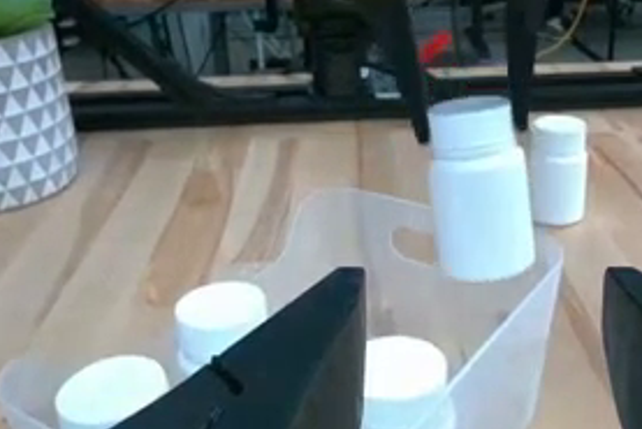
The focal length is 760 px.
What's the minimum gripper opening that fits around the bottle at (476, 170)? 3.8 cm
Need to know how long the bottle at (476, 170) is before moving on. 7.5 cm
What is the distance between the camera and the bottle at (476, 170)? 29.4 cm
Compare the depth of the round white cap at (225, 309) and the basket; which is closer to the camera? the round white cap
